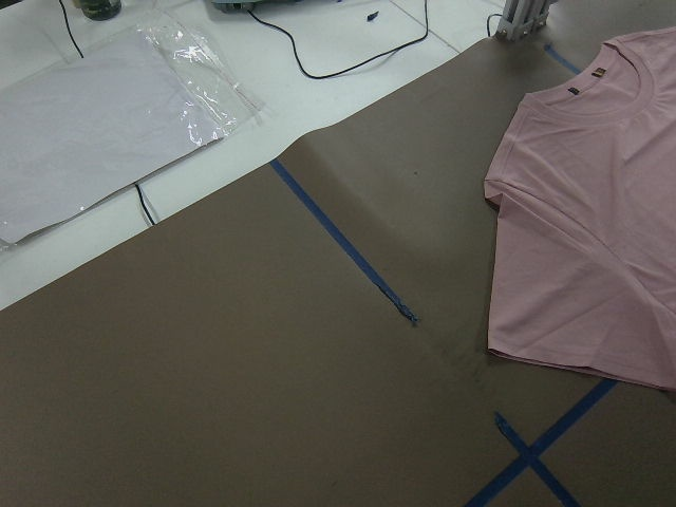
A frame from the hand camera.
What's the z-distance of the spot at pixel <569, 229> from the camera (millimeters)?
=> About 517mm
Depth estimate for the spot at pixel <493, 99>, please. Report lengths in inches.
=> About 24.1in
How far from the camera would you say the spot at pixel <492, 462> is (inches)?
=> About 16.1in
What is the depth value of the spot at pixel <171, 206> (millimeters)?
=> About 672mm
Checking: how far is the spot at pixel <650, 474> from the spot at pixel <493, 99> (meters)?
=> About 0.436m
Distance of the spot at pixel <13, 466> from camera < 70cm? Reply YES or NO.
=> YES
